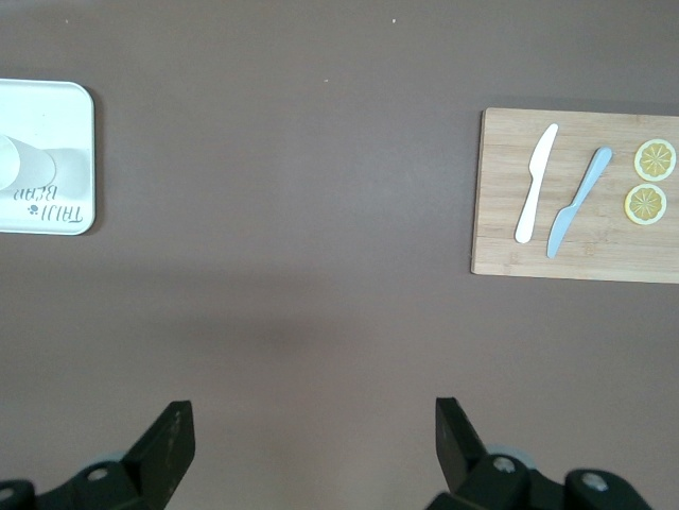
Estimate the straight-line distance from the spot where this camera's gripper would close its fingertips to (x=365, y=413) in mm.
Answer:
509

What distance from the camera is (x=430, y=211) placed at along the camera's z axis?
605 millimetres

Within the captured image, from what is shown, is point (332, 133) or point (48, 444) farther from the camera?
point (48, 444)

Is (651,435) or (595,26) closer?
(595,26)

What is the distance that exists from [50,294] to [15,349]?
105mm

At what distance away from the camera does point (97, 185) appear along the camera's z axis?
1.994 ft

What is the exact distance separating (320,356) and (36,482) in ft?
1.650

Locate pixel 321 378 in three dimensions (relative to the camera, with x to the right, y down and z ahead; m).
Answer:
(-0.031, 0.188, 0.631)

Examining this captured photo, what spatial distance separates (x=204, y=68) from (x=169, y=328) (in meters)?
0.390

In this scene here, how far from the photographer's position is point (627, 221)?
59.1cm

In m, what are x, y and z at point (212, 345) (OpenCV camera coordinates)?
(-0.199, 0.137, 0.629)

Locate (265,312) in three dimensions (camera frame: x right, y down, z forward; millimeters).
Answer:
(-116, 85, 623)

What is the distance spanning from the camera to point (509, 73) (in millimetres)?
585

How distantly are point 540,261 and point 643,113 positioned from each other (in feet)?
0.851

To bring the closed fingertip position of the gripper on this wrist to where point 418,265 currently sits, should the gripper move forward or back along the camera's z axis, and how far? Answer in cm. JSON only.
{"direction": "forward", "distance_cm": 44.9}

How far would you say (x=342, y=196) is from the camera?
605 mm

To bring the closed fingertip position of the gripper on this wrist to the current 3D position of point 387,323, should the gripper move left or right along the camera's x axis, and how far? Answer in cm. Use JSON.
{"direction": "right", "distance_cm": 8.0}

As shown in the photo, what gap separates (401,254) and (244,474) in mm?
427

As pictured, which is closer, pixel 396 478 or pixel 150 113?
pixel 150 113

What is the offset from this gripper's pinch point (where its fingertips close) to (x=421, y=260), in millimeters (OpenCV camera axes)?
(129, -54, 449)

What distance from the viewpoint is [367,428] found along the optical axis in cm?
63.8

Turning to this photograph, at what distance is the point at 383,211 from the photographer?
60.6 cm

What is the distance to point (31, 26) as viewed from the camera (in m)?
0.587

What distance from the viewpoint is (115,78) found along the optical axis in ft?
1.944

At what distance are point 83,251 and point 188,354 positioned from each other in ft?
0.730
